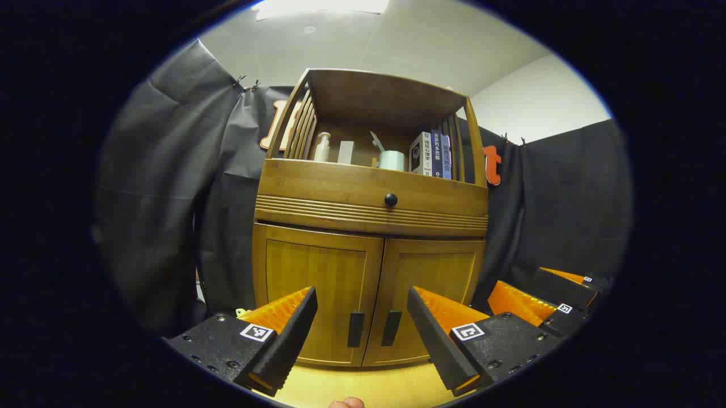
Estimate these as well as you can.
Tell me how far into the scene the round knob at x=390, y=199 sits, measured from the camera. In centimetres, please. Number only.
33.3
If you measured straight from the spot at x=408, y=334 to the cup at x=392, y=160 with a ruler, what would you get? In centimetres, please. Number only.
54.4
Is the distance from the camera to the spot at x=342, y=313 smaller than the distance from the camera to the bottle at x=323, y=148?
yes
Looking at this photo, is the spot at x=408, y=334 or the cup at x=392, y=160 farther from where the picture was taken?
cup at x=392, y=160
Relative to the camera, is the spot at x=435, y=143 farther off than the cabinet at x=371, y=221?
yes
